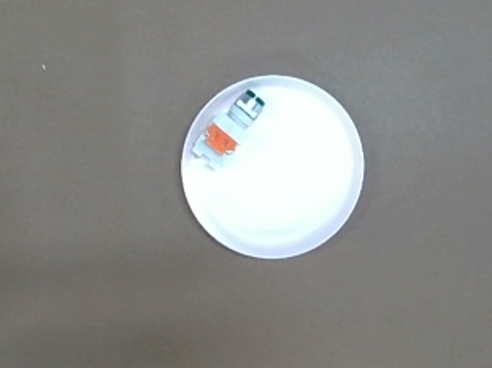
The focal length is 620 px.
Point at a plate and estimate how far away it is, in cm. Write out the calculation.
Pixel: (283, 194)
Opposite edges: (208, 102), (336, 230)
Apparent span = sqrt((336 - 208)**2 + (230 - 102)**2) = 181 px
Actual span ~ 18.5 cm
Depth = focal length * actual span / apparent span = 620 * 18.5 / 181 = 63.4 cm
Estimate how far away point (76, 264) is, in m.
0.660
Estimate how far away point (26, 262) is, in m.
0.661
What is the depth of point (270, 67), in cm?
62.8
